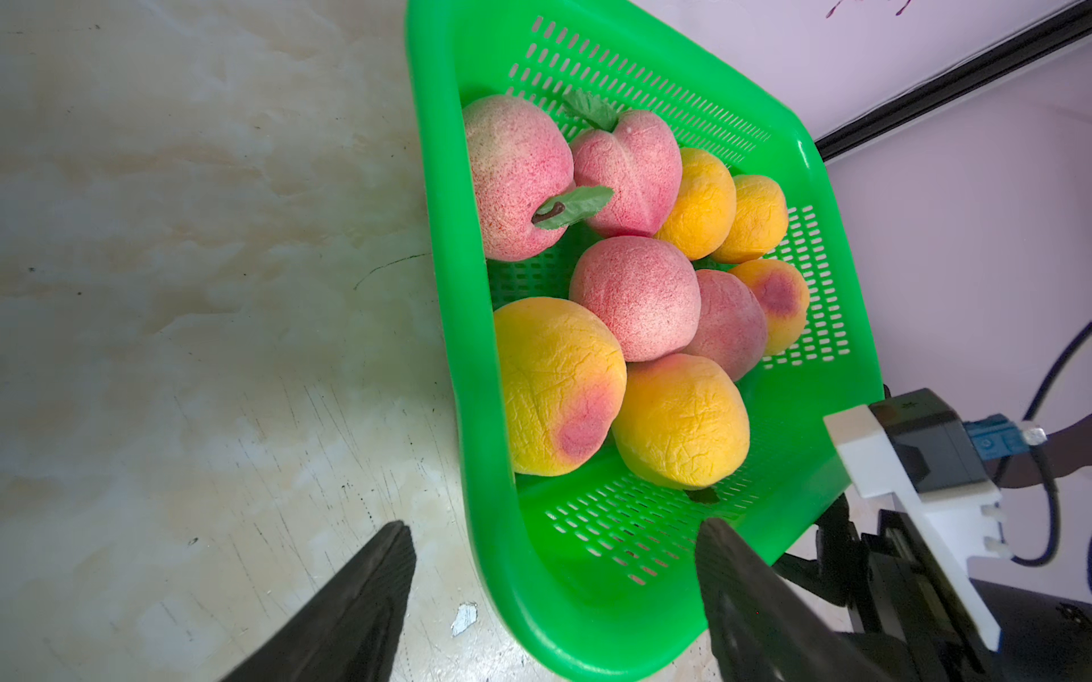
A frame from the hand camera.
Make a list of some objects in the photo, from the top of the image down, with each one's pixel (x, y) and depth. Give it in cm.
1. pink peach: [520, 159], 16.8 cm
2. pink peach: [641, 160], 21.3 cm
3. yellow peach: [701, 218], 26.0 cm
4. yellow peach: [761, 222], 30.3 cm
5. yellow peach: [779, 288], 29.6 cm
6. pink peach: [645, 291], 19.7 cm
7. pink peach: [732, 332], 24.8 cm
8. yellow peach: [563, 371], 14.7 cm
9. yellow peach: [682, 422], 19.2 cm
10. green plastic basket: [591, 569], 14.8 cm

